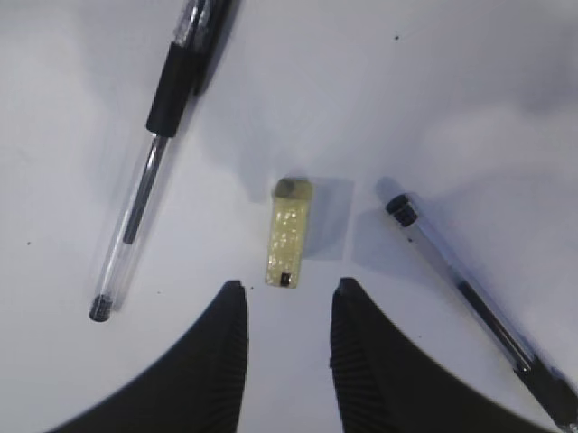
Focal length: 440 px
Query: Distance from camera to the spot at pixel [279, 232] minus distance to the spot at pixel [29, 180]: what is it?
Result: -0.025 meters.
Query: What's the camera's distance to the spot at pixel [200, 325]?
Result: 0.092 meters.
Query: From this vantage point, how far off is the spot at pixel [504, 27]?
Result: 0.136 meters.
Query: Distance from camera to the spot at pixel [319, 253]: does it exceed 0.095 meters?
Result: Yes.
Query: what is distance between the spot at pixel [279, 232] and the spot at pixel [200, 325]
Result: 0.056 meters.
